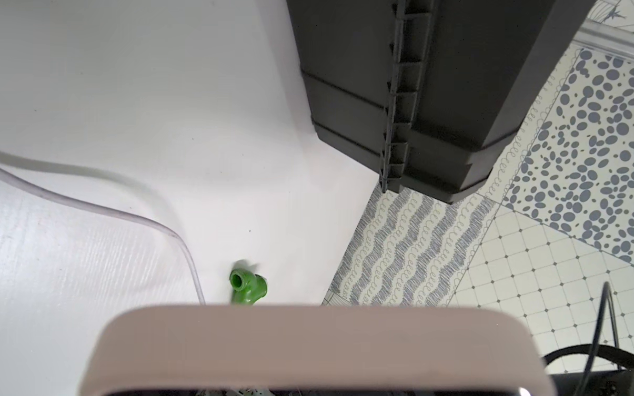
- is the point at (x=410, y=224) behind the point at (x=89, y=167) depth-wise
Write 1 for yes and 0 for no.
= 1
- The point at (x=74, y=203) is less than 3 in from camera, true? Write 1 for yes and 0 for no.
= 0
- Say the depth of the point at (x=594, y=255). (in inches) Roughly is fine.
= 26
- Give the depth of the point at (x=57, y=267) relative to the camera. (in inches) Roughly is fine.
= 7
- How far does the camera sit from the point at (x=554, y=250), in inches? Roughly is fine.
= 27
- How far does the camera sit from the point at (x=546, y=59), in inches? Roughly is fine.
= 8
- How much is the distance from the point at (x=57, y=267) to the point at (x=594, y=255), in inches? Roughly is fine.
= 32
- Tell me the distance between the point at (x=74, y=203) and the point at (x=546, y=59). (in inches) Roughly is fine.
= 10
